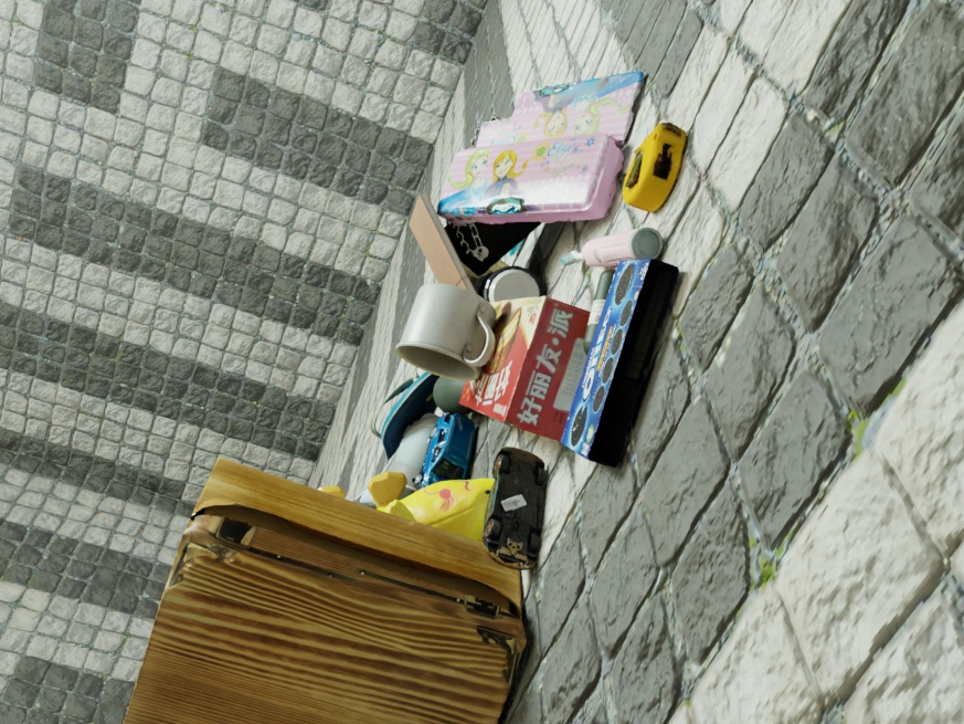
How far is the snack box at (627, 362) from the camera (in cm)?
74.6
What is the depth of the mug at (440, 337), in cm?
96.2
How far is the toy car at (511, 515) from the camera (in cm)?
85.6
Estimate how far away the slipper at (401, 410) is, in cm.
139.6
